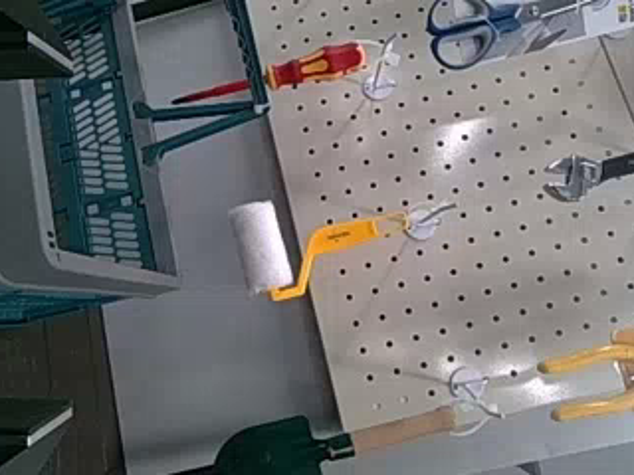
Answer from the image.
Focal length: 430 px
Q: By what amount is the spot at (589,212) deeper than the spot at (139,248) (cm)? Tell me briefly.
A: 11.7 cm.
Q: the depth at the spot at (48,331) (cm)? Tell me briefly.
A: It's roughly 40.5 cm from the lens.
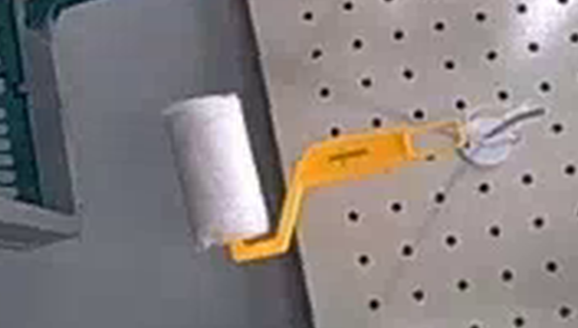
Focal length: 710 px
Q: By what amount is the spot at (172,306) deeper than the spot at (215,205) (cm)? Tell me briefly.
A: 13.4 cm.
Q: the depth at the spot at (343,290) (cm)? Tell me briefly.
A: It's roughly 46.4 cm from the lens.
